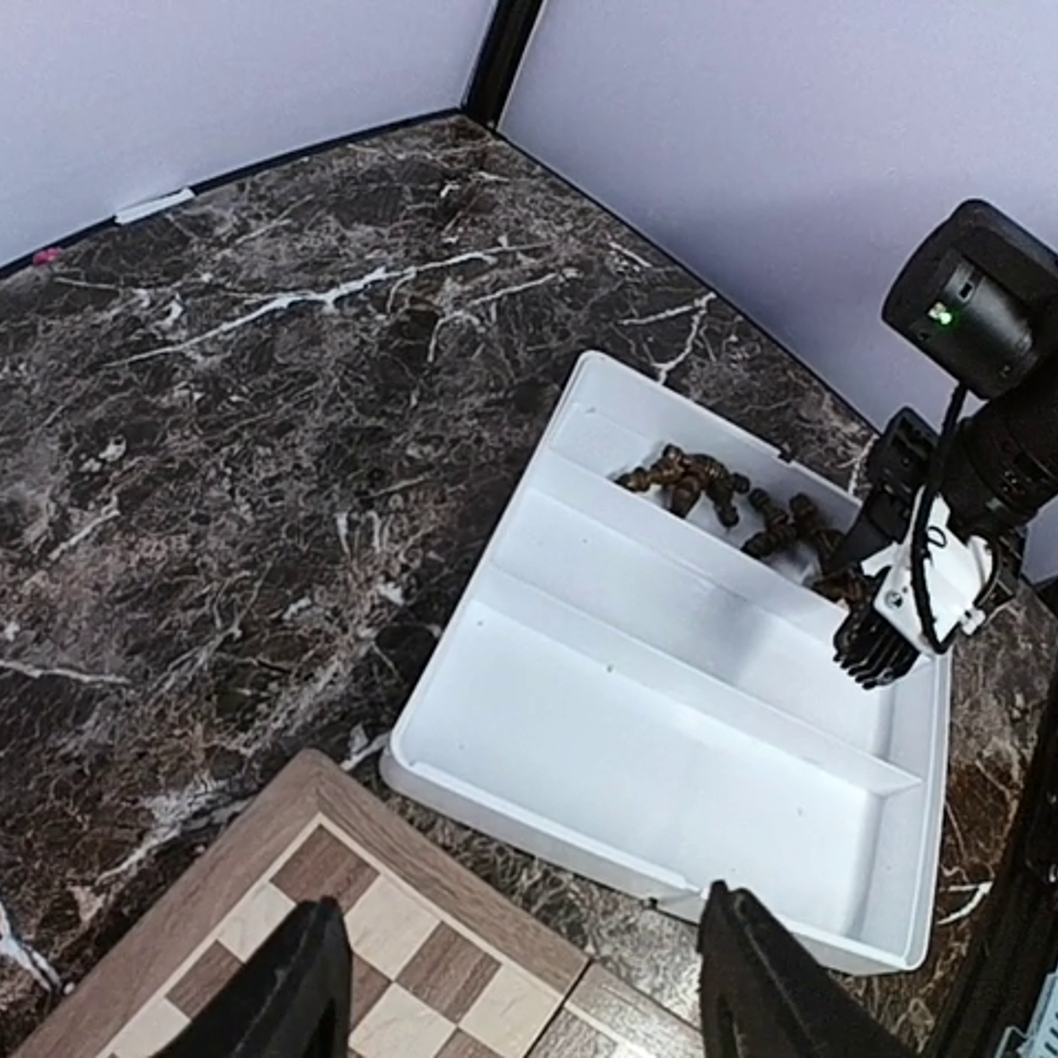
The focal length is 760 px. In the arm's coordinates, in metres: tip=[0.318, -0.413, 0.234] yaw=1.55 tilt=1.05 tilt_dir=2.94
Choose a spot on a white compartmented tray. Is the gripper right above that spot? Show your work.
White compartmented tray: at (631, 706)
Where the gripper would land: (354, 966)
Error right in the image: about 0.125 m
Error up in the image: about 0.128 m
Image right, in the arm's axes = (cos(yaw), sin(yaw)) = (cos(1.55), sin(1.55)) = (0.021, 1.000)
Image up, in the arm's axes = (-sin(yaw), cos(yaw)) = (-1.000, 0.021)
Move = error right * image right + error up * image up = 0.125 * (0.021, 1.000) + 0.128 * (-1.000, 0.021) = (-0.125, 0.128) m
New position = tip + move = (0.318, -0.413) + (-0.125, 0.128) = (0.193, -0.285) m
Length of the move = sqrt((-0.125)^2 + 0.128^2) = 0.179 m
Lined up (within 0.02 m)? 0.179 >= 0.02, so no
